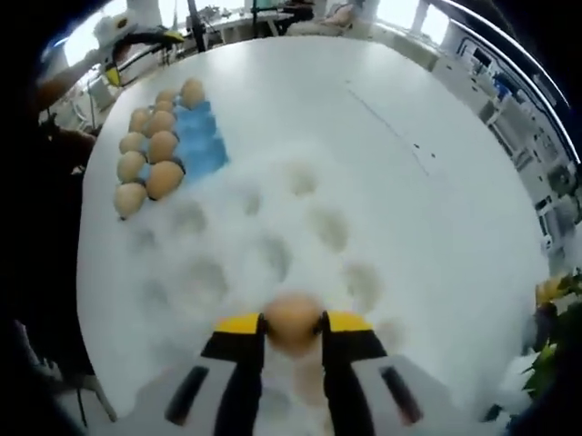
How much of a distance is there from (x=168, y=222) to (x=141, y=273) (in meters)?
0.055

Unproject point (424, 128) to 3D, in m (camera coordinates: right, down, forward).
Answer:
(0.236, -0.172, 0.254)

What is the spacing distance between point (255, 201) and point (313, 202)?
4.7 centimetres

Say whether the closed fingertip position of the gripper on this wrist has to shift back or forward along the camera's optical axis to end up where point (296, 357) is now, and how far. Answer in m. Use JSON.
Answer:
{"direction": "back", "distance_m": 0.022}

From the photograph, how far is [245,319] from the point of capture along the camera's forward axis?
9.2cm

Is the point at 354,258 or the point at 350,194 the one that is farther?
the point at 350,194

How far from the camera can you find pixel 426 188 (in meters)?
0.199

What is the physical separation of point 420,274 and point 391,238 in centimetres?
5.1

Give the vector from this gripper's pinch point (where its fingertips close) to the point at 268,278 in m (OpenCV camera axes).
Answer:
(-0.028, -0.017, 0.001)

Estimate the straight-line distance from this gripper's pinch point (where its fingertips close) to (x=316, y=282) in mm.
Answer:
15

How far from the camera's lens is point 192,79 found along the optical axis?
21.3 centimetres

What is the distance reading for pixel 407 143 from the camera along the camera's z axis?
229 millimetres

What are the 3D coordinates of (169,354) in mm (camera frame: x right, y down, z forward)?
(-111, 117, 114)

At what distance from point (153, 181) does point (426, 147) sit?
1.183ft

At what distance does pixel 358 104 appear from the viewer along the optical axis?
259 mm

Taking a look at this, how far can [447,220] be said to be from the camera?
0.602ft

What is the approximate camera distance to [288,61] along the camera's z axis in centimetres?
32.8

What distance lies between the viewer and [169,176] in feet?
0.470

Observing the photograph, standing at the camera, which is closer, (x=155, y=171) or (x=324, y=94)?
(x=155, y=171)

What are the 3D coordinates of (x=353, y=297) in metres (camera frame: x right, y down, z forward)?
(0.045, 0.055, 0.131)

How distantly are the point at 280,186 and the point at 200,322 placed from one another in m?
0.128

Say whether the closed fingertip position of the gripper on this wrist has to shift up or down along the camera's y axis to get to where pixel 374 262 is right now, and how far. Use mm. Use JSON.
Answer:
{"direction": "up", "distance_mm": 24}

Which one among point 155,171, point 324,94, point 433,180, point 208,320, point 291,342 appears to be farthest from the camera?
point 324,94

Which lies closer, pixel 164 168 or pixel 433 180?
pixel 164 168

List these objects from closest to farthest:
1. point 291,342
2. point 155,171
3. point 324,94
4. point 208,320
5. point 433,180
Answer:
point 291,342
point 208,320
point 155,171
point 433,180
point 324,94

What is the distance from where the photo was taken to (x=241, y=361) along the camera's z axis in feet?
0.182

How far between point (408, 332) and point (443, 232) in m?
0.124
